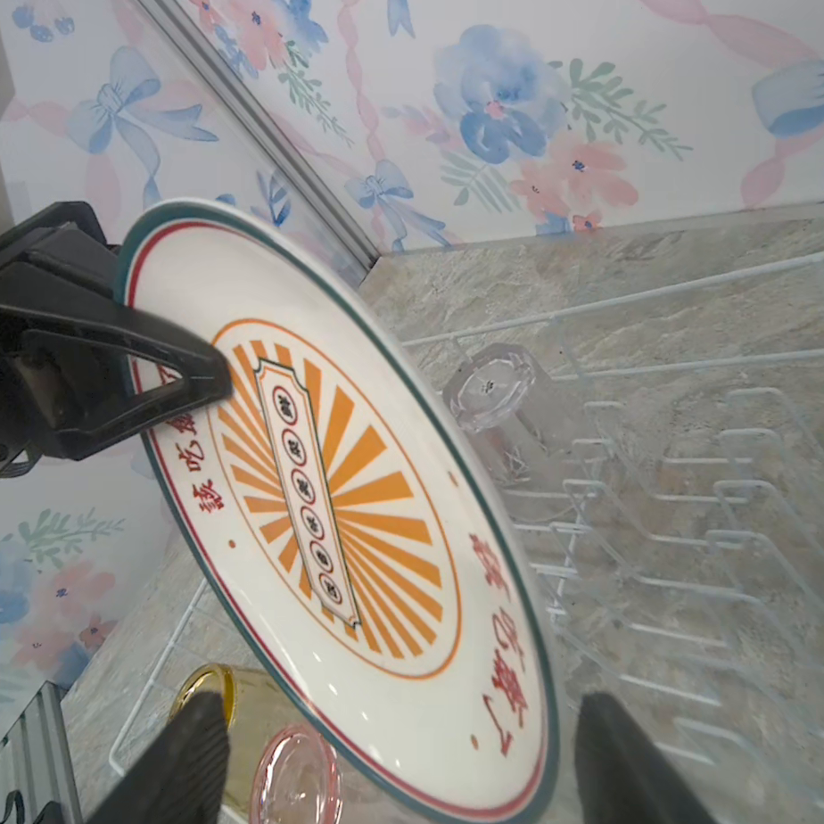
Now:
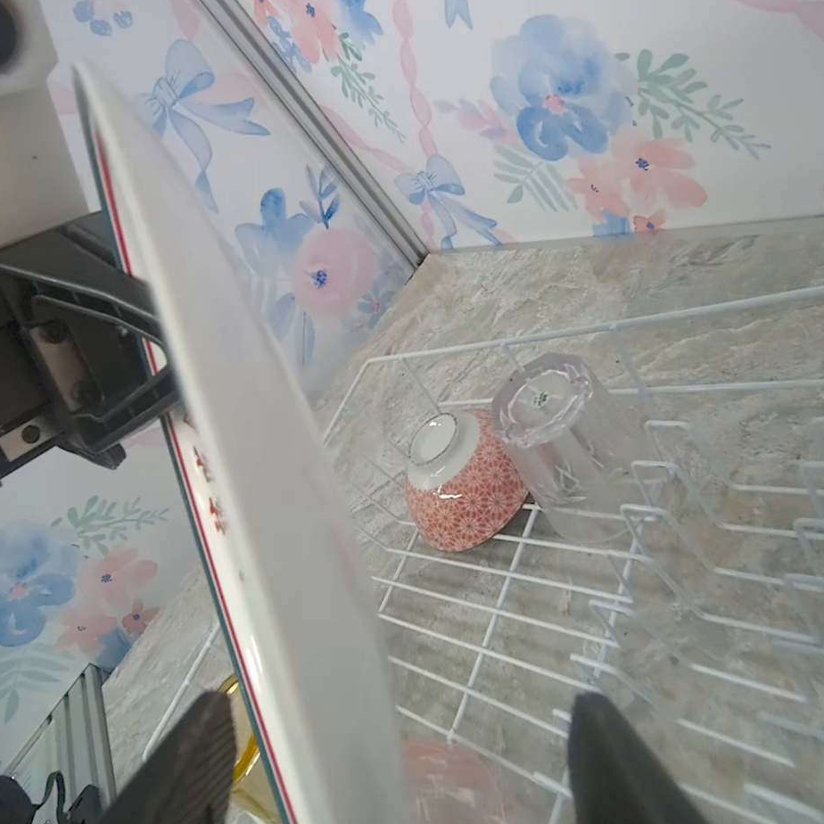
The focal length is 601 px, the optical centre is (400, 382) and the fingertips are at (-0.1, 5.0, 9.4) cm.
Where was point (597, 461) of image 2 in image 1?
[543, 444]
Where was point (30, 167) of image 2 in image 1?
out of view
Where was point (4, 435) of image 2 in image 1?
out of view
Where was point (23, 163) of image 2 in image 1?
out of view
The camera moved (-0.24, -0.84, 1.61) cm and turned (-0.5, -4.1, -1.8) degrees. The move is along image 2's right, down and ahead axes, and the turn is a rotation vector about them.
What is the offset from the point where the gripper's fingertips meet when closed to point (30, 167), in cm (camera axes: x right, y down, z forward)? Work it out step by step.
Match in image 1: out of view, so can't triangulate
Depth by eye: about 19.3 cm
Right of the camera: about -11.8 cm
Down from the camera: about -6.5 cm
From the fingertips = (right, down, depth) - fingertips = (-11.8, -6.5, 19.3) - (-0.1, 5.0, 9.4) = (-11.7, -11.5, 9.9) cm
Would closing now pinch that exact spot? no
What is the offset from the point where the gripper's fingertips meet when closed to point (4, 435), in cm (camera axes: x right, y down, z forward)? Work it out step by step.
Match in image 1: out of view, so can't triangulate
Depth by eye: about 19.7 cm
Right of the camera: about -12.9 cm
Down from the camera: about 1.6 cm
From the fingertips = (right, down, depth) - fingertips = (-12.9, 1.6, 19.7) - (-0.1, 5.0, 9.4) = (-12.8, -3.4, 10.3) cm
Would closing now pinch that exact spot? no
